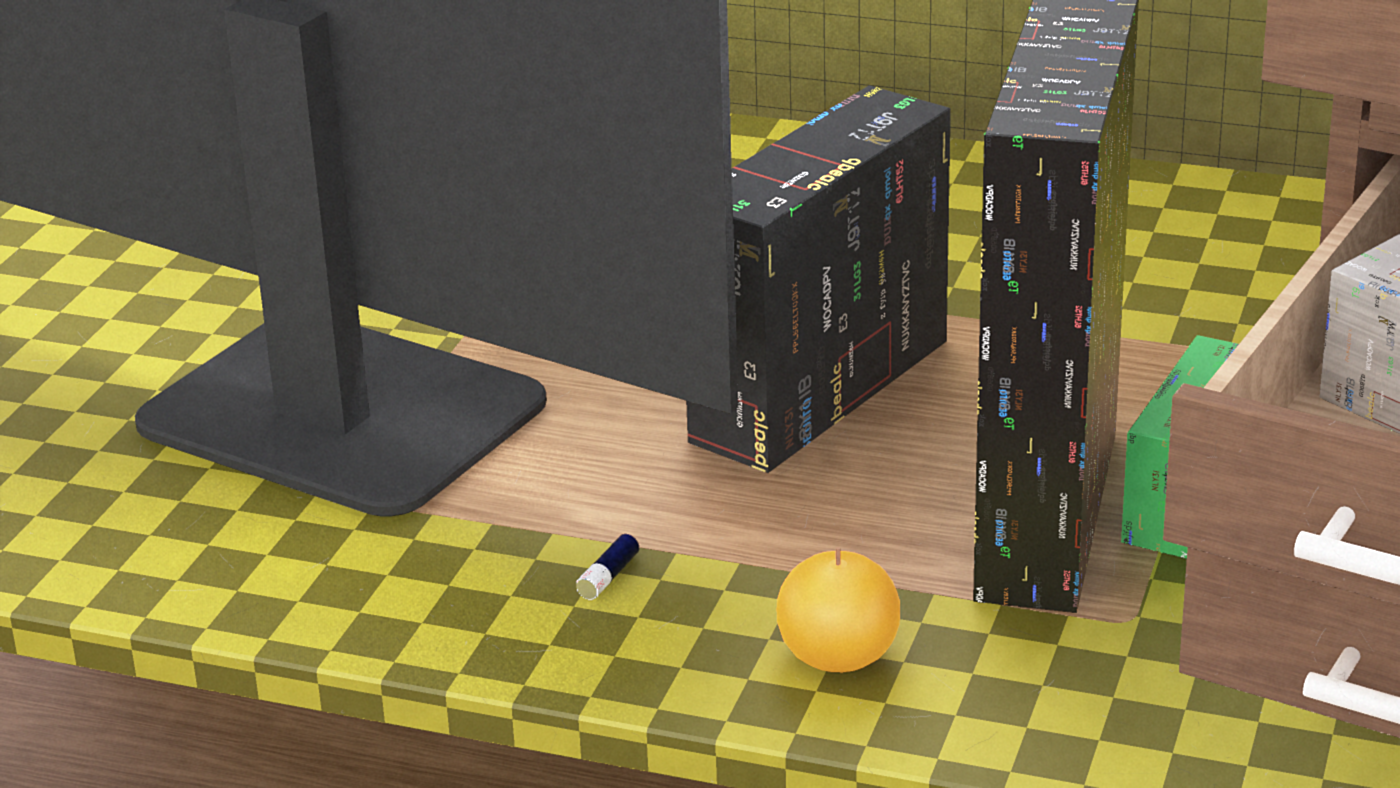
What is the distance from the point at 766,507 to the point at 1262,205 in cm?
51.7

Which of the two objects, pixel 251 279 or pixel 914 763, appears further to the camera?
pixel 251 279

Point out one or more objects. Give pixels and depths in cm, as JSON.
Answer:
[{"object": "monitor", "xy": [395, 206], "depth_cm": 161.6}]

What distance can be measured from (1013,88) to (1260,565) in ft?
1.122

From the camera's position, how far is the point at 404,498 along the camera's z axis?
1.627 m

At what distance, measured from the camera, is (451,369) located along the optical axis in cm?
175.7

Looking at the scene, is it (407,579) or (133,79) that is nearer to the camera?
(407,579)

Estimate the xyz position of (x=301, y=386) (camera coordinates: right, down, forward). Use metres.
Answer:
(-0.245, -0.005, 1.693)

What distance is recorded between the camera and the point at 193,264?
1.914 meters

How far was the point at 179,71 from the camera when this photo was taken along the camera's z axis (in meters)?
1.663

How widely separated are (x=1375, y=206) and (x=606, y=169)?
41.6 cm

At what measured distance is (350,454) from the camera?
1671mm

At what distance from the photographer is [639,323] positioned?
5.099 feet

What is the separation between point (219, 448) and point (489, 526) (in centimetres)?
18.7

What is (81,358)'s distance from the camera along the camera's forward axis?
180.5 cm

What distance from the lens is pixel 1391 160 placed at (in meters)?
1.398

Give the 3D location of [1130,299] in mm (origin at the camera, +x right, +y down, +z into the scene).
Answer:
(286, -63, 1829)

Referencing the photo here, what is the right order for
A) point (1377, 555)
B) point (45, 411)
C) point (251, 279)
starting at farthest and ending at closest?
point (251, 279) > point (45, 411) > point (1377, 555)
